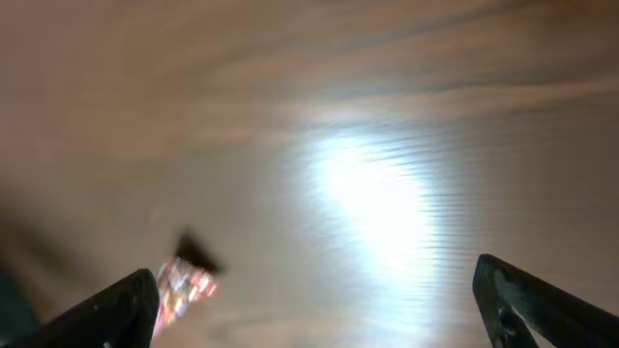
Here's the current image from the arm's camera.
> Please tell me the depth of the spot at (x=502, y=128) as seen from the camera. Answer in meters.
0.158m
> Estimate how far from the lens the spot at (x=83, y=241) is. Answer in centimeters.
33.3cm
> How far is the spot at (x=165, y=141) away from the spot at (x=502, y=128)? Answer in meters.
0.214m
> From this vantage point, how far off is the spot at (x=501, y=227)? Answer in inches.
7.4in
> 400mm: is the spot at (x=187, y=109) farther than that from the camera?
no
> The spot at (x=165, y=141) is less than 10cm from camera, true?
no
